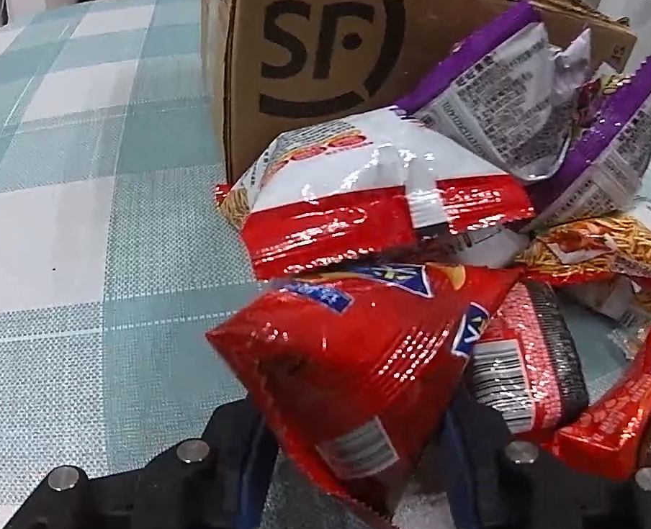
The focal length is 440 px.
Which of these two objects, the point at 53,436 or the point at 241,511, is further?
the point at 53,436

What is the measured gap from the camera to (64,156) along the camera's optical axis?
22.4 cm

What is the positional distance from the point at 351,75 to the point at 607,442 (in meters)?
0.166

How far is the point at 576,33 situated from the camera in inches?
6.88

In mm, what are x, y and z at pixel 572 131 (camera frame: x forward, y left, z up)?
(160, -104, 56)

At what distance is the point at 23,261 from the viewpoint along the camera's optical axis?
174mm

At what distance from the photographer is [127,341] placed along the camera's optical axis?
0.523ft

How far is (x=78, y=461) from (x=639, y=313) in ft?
0.765

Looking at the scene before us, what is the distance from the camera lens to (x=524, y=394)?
0.426 feet

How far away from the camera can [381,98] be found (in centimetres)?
18.5

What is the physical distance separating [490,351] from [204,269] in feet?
0.394

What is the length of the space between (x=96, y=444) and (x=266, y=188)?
0.107 meters

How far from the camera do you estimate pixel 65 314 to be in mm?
162

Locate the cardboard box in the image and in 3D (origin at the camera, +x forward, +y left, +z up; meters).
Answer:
[341,39], at (0.158, -0.005, 0.088)

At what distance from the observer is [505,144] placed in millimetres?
145

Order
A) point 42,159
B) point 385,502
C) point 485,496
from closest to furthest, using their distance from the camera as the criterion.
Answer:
1. point 485,496
2. point 385,502
3. point 42,159

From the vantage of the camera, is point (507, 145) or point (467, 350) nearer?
point (467, 350)

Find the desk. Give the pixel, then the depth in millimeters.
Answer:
[10, 248], 178 millimeters

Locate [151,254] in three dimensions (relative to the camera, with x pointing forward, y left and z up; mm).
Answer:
(188, 78, 4)

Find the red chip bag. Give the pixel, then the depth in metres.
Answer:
(363, 371), 0.091 metres
